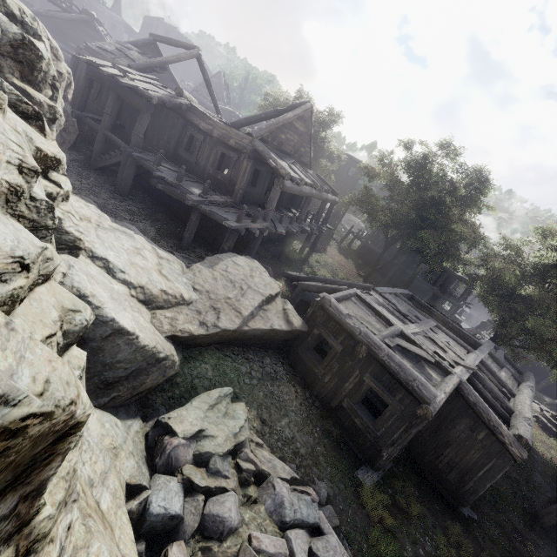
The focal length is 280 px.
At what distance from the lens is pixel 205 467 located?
5223 mm

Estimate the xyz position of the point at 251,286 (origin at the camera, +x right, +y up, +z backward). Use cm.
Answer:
(-92, -29, -960)

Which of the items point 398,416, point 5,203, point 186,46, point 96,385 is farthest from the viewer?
point 186,46

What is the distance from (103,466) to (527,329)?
19.6m

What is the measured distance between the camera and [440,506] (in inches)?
339

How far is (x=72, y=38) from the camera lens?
2248 centimetres

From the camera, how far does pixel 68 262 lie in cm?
518

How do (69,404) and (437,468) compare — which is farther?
(437,468)

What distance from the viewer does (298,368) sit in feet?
33.9

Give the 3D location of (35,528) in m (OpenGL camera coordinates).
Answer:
(-1.54, -1.59, -1.77)

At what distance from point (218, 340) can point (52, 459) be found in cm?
708

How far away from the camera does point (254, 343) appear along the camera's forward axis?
9969 millimetres

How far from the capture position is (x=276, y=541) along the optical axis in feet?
15.6

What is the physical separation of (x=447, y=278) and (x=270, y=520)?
100 feet

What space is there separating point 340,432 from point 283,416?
2.07 meters

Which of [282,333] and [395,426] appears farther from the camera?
[282,333]

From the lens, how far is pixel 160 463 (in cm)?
486

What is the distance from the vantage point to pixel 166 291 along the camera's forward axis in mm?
7102

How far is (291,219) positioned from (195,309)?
10391 mm

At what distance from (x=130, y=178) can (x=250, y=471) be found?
14.1 metres

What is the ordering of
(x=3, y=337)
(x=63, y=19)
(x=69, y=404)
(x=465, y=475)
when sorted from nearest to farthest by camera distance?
1. (x=3, y=337)
2. (x=69, y=404)
3. (x=465, y=475)
4. (x=63, y=19)

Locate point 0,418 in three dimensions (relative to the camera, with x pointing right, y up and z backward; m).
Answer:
(-1.12, -0.56, -1.12)

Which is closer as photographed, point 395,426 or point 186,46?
point 395,426
